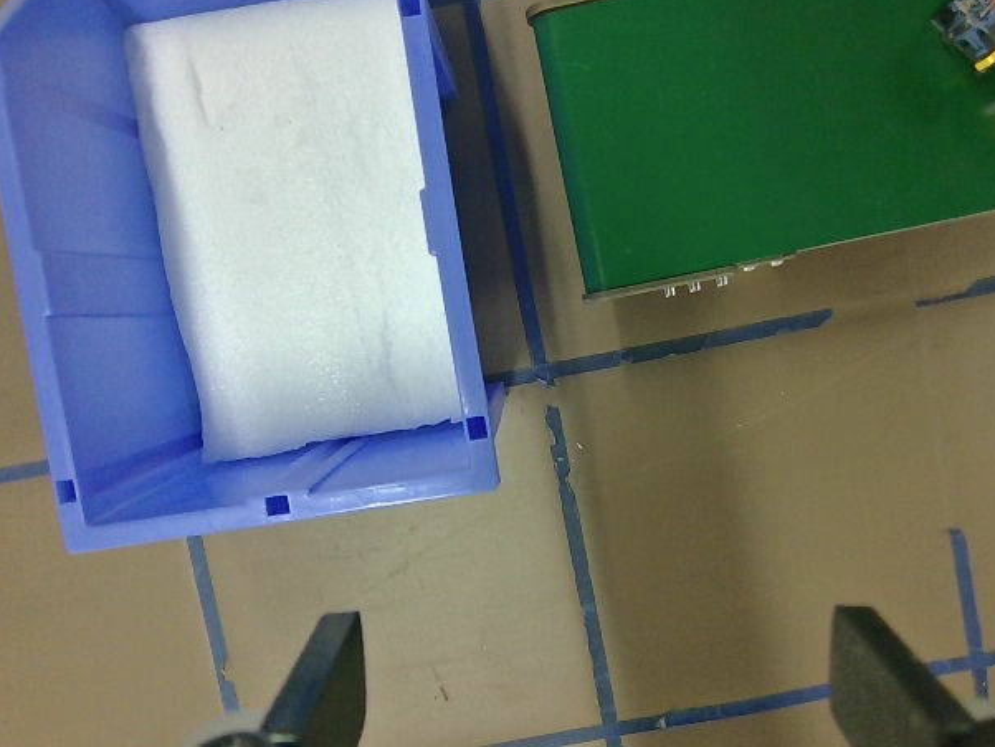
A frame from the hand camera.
[INFO] end effector approach offset of the white foam sheet at column 280, row 128: 11.8 inches
[INFO] L/R of the white foam sheet at column 280, row 128 w.r.t. gripper: Left
[INFO] the white foam sheet at column 280, row 128 vertical alignment error from the gripper axis, hand camera: Up by 6.1 inches
